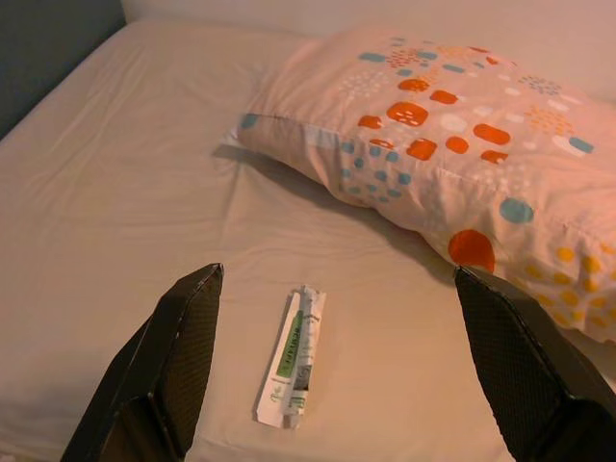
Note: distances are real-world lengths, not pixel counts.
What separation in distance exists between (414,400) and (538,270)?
0.612 feet

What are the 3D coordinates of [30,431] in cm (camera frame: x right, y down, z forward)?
(-29.6, 21.8, 41.9)

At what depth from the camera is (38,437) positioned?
1.371ft

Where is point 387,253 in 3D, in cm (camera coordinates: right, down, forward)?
(10.4, 3.6, 52.2)

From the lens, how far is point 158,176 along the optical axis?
2.041 feet

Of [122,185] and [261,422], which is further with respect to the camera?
[122,185]

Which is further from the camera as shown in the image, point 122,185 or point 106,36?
point 106,36

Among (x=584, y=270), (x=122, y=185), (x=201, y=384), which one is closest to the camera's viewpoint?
(x=201, y=384)

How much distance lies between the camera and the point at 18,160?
0.62 meters

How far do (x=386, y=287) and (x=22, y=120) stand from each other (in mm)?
677

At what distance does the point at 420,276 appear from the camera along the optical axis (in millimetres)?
502

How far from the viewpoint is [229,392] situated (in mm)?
416

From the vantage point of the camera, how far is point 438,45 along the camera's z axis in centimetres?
59.1

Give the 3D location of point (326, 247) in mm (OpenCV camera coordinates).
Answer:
(24, 28, 530)

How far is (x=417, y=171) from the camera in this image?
445 mm

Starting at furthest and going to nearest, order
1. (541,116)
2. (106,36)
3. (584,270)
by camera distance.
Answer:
(106,36)
(541,116)
(584,270)

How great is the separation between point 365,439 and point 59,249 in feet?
1.48

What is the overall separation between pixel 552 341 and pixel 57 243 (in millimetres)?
597

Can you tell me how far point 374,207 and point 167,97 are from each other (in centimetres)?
48.9

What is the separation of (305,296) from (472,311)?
14.49 inches

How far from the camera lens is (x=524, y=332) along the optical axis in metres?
0.08

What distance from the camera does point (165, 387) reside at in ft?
0.23

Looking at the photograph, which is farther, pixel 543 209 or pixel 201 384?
pixel 543 209
